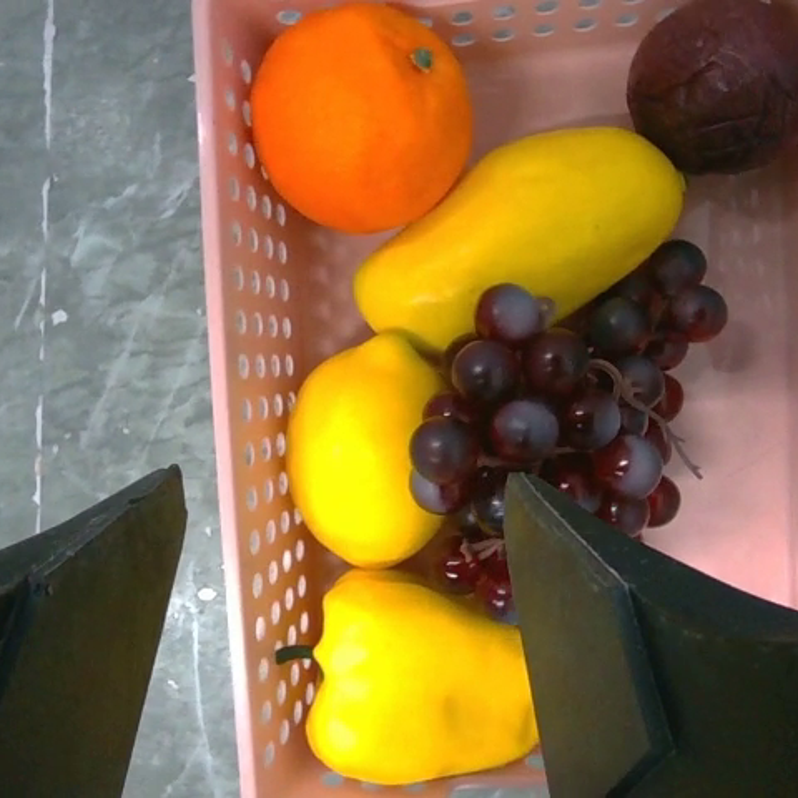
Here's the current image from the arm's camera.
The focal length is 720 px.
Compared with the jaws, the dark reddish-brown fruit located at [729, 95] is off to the right.
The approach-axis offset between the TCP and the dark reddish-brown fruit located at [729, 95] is 14 cm.
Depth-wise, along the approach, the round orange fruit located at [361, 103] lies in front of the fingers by 13 cm.
